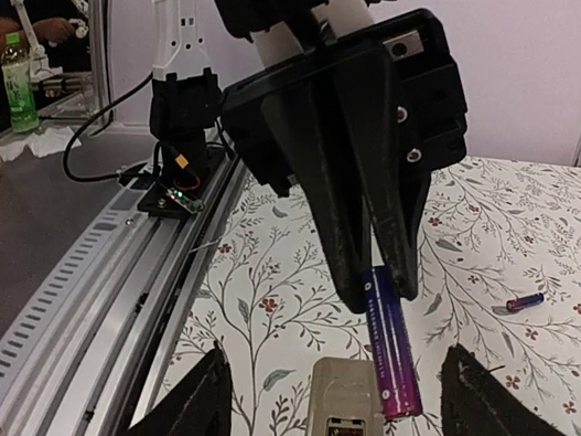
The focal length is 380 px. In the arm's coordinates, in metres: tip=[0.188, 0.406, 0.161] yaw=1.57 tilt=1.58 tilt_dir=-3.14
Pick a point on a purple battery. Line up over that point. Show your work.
Purple battery: at (398, 387)
Where the gripper would land: below the image
Error right in the image: about 0.014 m
Error up in the image: about -0.014 m (measured parallel to the ground, though from here the point appears above the landing spot)
Image right, in the arm's axes = (cos(yaw), sin(yaw)) = (cos(1.57), sin(1.57)) = (0.001, 1.000)
Image up, in the arm's axes = (-sin(yaw), cos(yaw)) = (-1.000, 0.001)
Move = error right * image right + error up * image up = 0.014 * (0.001, 1.000) + (-0.014) * (-1.000, 0.001) = (0.014, 0.014) m
New position = tip + move = (0.188, 0.406) + (0.014, 0.014) = (0.202, 0.420) m
Distance to move = sqrt(0.014^2 + 0.014^2) = 0.01980 m
Lined up already (within 0.02 m)? 0.01980 < 0.02, so yes
